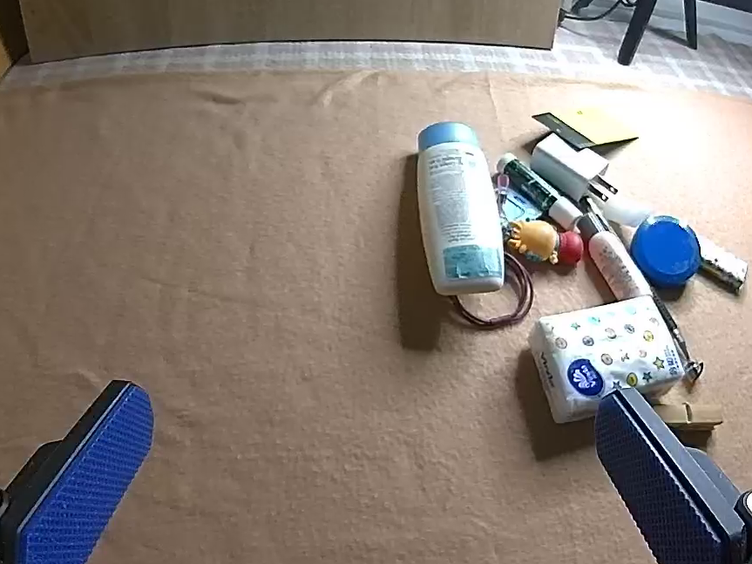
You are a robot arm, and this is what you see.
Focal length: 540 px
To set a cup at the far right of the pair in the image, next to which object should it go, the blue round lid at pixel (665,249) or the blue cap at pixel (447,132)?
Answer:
the blue round lid
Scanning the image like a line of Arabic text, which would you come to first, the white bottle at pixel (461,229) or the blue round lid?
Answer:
the blue round lid
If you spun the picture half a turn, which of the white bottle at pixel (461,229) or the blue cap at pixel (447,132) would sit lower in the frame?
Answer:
the blue cap
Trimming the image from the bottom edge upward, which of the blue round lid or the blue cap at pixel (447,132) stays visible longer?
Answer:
the blue cap
